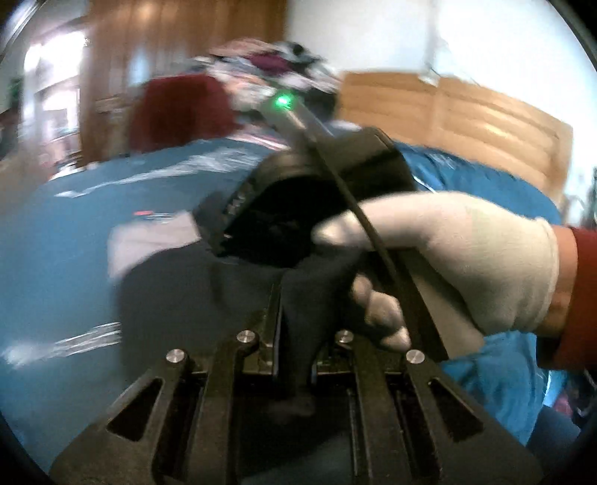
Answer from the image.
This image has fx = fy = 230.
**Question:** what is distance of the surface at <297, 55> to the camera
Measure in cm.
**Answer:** 135.2 cm from the camera.

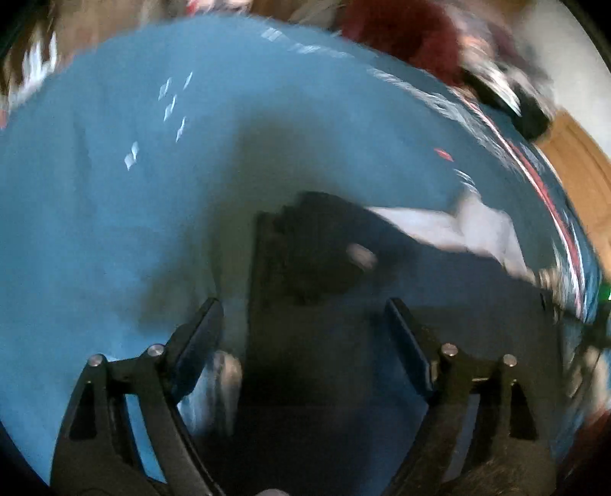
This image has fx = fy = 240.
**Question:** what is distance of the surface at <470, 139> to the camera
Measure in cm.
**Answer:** 37.8 cm from the camera.

